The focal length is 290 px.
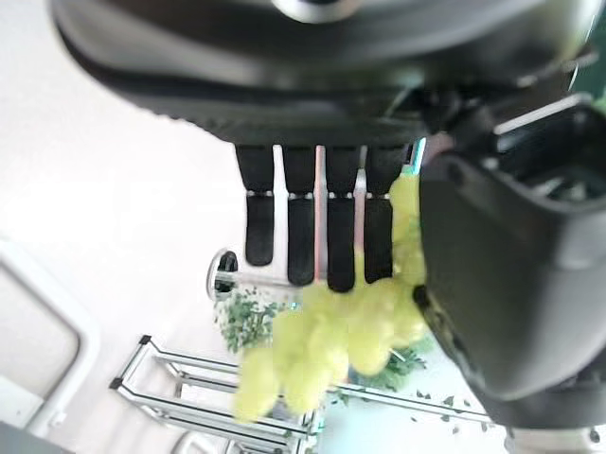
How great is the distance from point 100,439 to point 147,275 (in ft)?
1.76

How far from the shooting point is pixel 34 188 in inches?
26.27

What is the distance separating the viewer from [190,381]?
1125 millimetres

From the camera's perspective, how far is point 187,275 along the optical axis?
123.1 centimetres

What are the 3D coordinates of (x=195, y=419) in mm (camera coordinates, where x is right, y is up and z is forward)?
(-410, -627, 981)

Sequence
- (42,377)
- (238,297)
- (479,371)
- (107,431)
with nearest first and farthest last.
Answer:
(479,371)
(42,377)
(107,431)
(238,297)

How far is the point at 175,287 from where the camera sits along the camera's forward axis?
3.834ft

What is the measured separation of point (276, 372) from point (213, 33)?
0.458ft

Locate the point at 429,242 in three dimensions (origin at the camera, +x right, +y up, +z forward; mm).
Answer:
(36, -2, 90)

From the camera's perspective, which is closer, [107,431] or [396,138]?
[396,138]

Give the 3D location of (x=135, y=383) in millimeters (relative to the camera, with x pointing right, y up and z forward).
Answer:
(-630, -518, 1008)

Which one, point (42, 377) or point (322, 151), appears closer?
point (322, 151)

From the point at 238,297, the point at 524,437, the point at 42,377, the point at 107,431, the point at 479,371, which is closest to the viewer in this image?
the point at 479,371

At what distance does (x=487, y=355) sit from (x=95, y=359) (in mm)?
1115

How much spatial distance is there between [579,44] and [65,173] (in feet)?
3.17

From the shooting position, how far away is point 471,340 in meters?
0.10

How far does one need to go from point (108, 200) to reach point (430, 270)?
99.6 centimetres

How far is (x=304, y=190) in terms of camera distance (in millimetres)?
127

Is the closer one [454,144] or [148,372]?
[454,144]

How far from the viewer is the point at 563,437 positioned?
12.1 cm

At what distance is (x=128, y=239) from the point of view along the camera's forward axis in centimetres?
92.5

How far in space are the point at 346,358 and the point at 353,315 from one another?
0.02 meters

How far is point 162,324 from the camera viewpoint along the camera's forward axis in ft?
3.68
